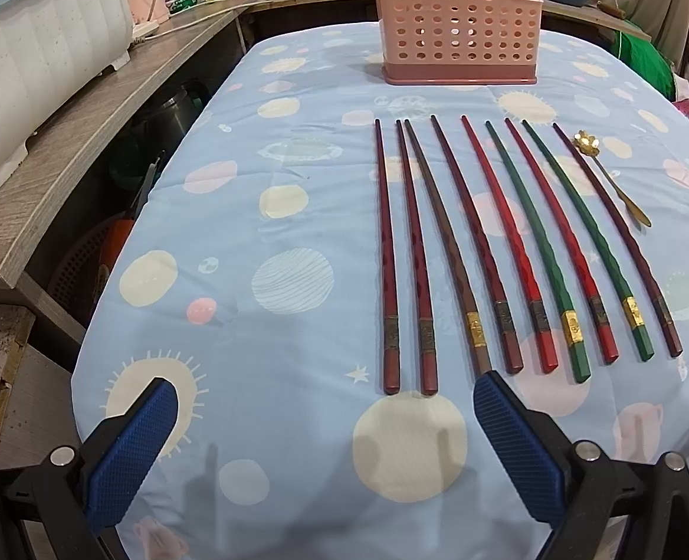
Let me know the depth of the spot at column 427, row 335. roughly 18.2 cm
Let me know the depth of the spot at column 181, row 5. roughly 66.6 cm
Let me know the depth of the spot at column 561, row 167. roughly 25.1 cm
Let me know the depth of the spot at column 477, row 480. roughly 13.7 cm
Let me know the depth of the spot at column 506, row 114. roughly 30.2 cm
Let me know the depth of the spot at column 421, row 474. roughly 14.2 cm
